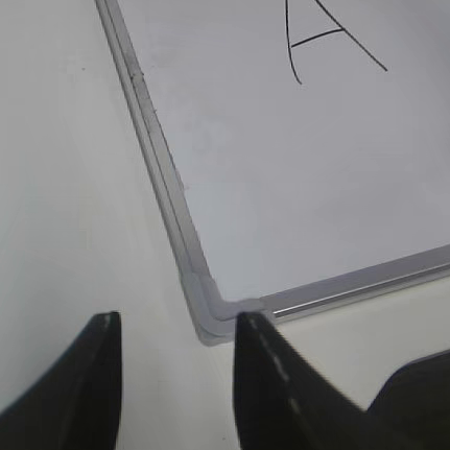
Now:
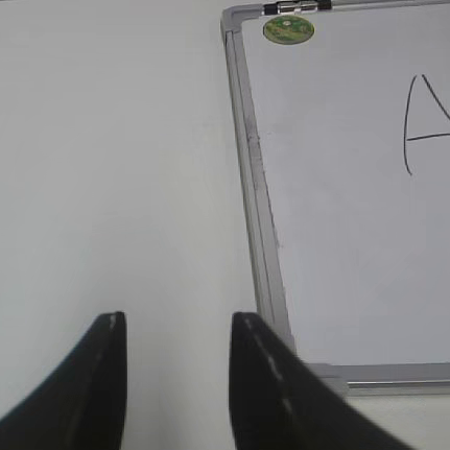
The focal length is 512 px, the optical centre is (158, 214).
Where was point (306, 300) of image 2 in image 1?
[220, 239]
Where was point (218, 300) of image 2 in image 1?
[133, 260]
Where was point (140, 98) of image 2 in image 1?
[5, 52]
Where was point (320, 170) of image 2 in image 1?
[211, 97]
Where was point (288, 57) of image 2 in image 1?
out of view
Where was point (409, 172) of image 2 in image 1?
[299, 82]
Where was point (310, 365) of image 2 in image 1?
[240, 306]
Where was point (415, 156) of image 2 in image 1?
[301, 62]
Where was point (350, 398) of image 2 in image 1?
[278, 327]
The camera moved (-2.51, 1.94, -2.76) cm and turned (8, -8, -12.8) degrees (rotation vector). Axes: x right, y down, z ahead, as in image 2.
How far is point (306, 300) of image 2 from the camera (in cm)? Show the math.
Match in image 1: (220, 239)
Lens distortion: small
Corrected for the turn = (220, 239) rotated by (-8, 8, 12.8) degrees = (280, 335)
Shift in y = 335 − 300 = 35 px
Pixels from centre = 335 − 214 = 121 px
Depth = (focal length × move down − pixels from centre × move ahead) / shift = (512 × 1.94 − 121 × (-2.76)) / 35 = (993.28 − (-333.96)) / 35 = 1327.24 / 35 = 37.9 cm
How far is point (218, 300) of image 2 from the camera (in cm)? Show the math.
Match in image 1: (133, 260)
Lens distortion: small
Corrected for the turn = (133, 260) rotated by (-8, 8, 12.8) degrees = (186, 334)
Shift in y = 334 − 300 = 34 px
Pixels from centre = 334 − 214 = 120 px
Depth = (focal length × move down − pixels from centre × move ahead) / shift = (512 × 1.94 − 120 × (-2.76)) / 34 = (993.28 − (-331.2)) / 34 = 1324.48 / 34 = 39.0 cm
